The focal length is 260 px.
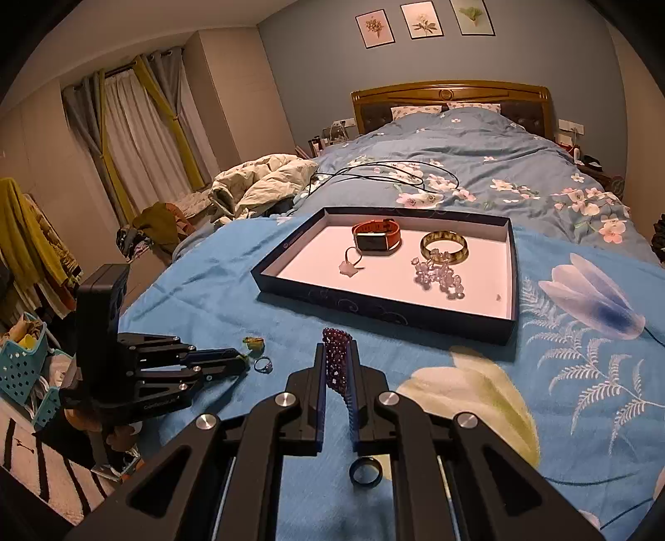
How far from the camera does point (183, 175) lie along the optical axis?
2130 millimetres

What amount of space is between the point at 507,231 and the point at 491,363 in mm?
199

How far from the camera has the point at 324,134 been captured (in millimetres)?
2407

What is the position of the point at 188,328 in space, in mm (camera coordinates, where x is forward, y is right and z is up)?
(305, -199, -55)

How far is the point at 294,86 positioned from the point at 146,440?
3.15 m

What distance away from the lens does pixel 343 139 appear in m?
2.34

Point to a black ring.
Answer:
(366, 470)

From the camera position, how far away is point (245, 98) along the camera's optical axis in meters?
2.01

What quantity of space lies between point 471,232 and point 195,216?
2.26 metres

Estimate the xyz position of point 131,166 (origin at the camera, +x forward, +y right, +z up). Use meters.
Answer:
(1.616, -1.900, 1.145)

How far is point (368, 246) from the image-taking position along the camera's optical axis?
1.091 feet

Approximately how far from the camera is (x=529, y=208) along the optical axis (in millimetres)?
516

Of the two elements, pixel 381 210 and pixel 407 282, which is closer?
pixel 407 282

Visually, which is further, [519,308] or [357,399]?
[519,308]

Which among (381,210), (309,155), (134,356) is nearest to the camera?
(134,356)

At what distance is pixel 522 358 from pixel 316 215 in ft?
1.17

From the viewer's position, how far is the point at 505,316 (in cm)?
20.1

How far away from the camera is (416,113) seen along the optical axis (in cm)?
163.4

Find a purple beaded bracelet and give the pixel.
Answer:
(336, 362)
